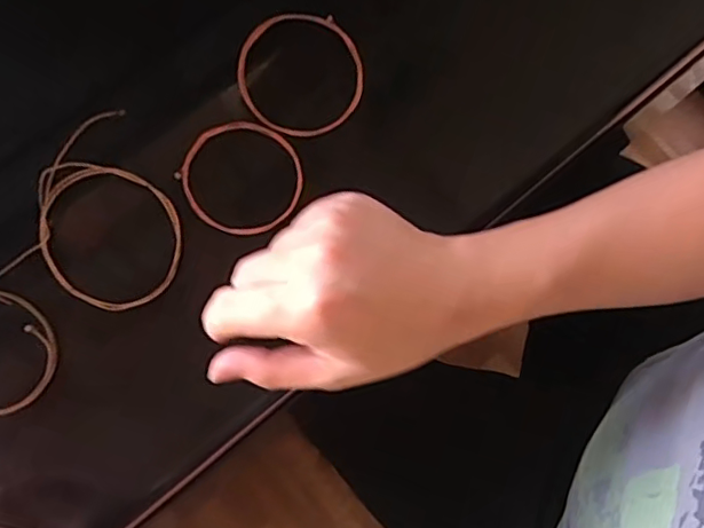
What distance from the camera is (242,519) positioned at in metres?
1.03

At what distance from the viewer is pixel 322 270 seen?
0.27 meters

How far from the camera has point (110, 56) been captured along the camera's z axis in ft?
1.58

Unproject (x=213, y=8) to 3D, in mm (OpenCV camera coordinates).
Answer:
(-91, -170, 471)

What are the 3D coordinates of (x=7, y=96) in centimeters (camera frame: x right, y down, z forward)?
(-22.6, -10.8, 47.1)

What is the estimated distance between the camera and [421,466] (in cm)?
60.5

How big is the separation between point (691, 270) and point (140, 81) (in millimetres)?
395

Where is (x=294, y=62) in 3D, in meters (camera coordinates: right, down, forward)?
(-0.036, -0.135, 0.464)

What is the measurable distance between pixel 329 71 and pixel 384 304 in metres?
0.24

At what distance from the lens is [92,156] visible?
51.6 cm

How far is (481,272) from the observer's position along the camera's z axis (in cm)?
30.2

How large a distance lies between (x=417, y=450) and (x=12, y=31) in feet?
1.50

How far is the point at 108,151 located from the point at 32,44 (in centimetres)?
8.3

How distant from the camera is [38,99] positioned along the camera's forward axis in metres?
0.48

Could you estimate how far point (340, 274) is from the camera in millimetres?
271

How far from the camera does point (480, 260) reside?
0.997ft

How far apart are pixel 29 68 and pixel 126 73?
0.194 ft
